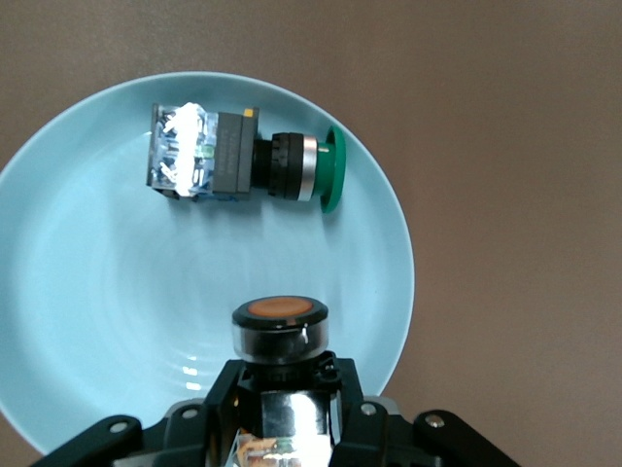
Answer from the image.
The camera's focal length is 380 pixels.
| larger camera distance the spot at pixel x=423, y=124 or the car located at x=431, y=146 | not in frame |
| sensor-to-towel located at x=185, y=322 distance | can't see any towel |
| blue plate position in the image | x=87, y=322 |
